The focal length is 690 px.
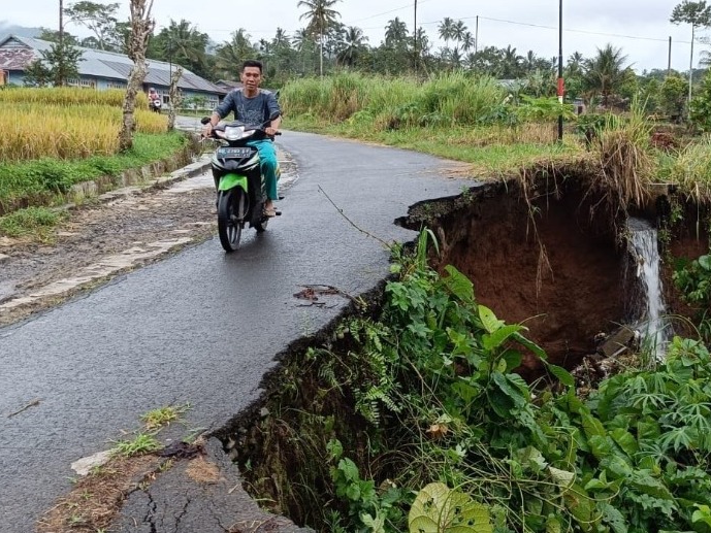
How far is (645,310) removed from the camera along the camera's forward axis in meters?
8.08

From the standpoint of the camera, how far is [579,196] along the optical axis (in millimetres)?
8395

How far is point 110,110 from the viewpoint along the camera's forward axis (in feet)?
53.2

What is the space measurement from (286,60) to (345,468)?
219 ft

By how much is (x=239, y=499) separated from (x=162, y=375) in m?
1.14

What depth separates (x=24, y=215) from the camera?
7220mm

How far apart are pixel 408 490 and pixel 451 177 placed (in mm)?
6085

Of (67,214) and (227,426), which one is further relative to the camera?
(67,214)

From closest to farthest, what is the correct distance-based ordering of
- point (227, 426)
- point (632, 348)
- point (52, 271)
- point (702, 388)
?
point (227, 426)
point (702, 388)
point (52, 271)
point (632, 348)

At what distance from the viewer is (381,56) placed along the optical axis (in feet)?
188

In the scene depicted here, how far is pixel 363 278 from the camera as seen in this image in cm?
470

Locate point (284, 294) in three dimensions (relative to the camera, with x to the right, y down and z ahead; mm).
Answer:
(-457, 179, 4450)

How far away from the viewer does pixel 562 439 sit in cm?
361

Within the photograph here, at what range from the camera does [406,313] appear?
4.18 m

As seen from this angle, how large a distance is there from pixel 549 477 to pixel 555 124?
10786mm

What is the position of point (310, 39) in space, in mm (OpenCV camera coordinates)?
(-4261, -21295, 65033)

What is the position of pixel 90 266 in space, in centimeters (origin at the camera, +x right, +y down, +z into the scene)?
(-220, 0, 573)

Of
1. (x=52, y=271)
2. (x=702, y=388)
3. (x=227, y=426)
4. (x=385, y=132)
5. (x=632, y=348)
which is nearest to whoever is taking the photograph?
(x=227, y=426)

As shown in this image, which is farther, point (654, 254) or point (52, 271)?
point (654, 254)

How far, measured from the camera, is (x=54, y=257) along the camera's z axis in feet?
20.2

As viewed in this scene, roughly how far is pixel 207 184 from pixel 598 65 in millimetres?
41032

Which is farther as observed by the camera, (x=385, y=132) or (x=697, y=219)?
(x=385, y=132)

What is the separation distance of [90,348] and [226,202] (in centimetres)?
203
